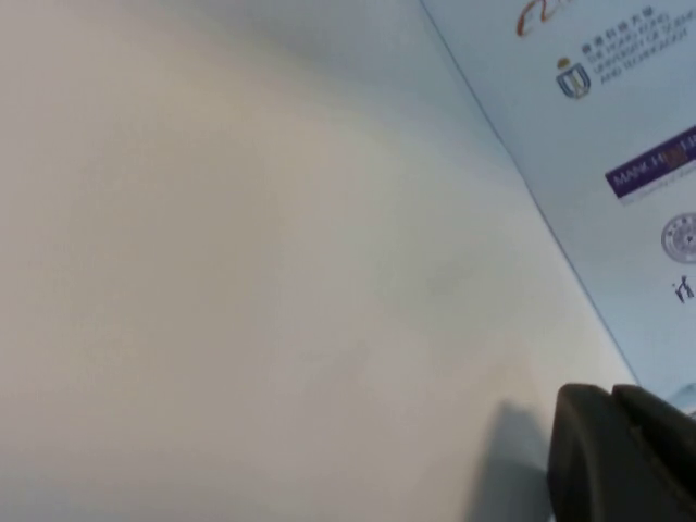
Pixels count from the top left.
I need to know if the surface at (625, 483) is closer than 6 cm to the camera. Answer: No.
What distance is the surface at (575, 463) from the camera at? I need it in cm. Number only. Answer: 9.9
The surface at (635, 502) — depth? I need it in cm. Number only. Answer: 7.5
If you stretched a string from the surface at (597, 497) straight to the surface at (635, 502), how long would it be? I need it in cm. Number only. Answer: 0.4
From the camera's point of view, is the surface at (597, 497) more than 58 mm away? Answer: Yes.
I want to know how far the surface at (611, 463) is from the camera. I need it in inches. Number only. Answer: 3.3
